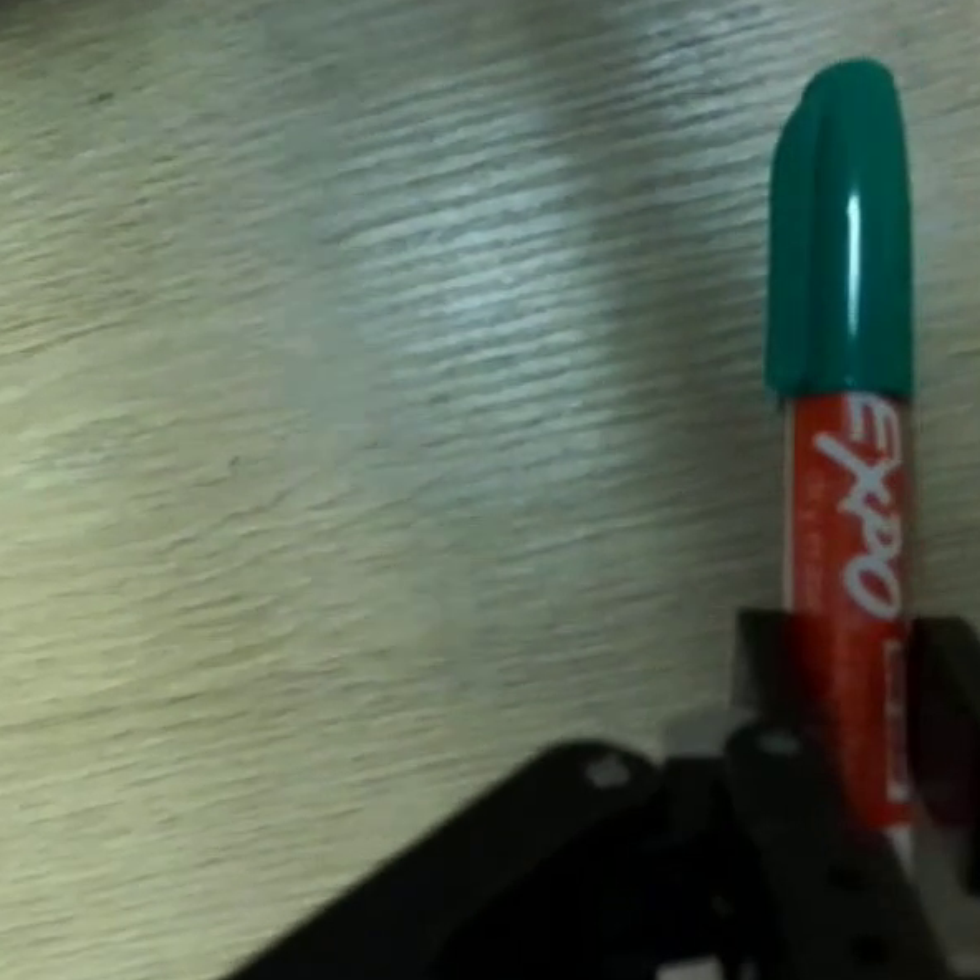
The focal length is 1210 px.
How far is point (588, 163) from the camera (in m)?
0.213
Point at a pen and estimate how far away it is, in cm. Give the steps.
Pixel: (841, 192)
Endpoints: (787, 462), (911, 462)
Size in the image = 911 - 787 = 124 px
True size ≈ 1.7 cm
Distance from the camera = focal length × true size / size in the image = 1210 × 1.7 / 124 = 16.6 cm
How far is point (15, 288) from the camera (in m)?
0.228
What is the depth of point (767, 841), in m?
0.104
